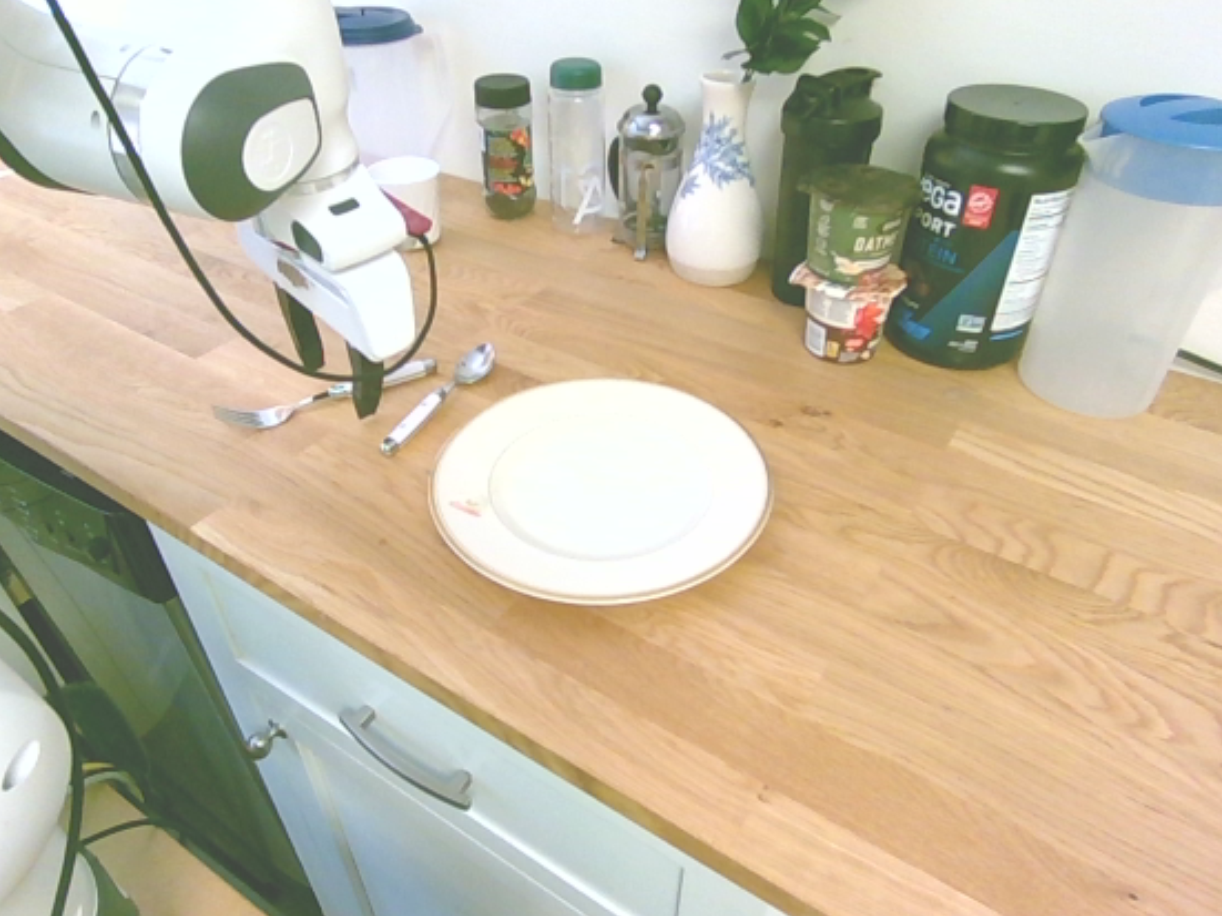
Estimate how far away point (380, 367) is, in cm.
70.2
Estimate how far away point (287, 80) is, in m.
0.505
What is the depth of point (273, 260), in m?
0.689
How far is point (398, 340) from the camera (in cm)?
64.0
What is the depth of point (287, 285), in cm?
69.2
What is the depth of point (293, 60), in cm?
52.0
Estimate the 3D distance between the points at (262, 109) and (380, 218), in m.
0.126
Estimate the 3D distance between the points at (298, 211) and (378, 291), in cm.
7.3
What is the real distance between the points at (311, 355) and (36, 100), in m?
0.314
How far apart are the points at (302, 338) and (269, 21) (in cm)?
29.7
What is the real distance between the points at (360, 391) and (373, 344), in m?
0.090
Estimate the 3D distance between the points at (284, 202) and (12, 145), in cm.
15.3
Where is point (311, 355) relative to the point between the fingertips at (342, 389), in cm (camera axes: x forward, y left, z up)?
0.7, 2.9, 3.0
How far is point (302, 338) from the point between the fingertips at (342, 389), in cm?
5.4
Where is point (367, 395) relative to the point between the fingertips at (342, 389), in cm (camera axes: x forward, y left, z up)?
-5.0, -3.4, -0.9
